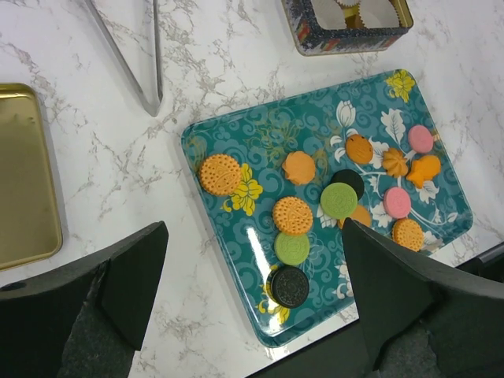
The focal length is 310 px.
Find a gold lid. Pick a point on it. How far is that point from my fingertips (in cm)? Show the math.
Where the fingertips would meet: at (253, 228), depth ≈ 14.9 cm
Gold lid: at (24, 173), depth ≈ 29.1 cm
Ahead = object depth − fingertip depth = 29.1 − 14.9 = 14.2 cm
Right of the fingertips ≈ -22.0 cm
Down from the fingertips ≈ -3.4 cm
Distance = √(ahead² + right² + down²) = √(14.2² + (-22.0)² + (-3.4)²) = 26.4 cm
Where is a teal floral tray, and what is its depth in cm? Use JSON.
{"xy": [236, 150], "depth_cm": 37.1}
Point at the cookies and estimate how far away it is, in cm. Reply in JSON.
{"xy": [293, 214], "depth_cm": 36.2}
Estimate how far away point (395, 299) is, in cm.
9.3
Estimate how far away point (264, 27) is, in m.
0.421
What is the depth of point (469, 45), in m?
0.564
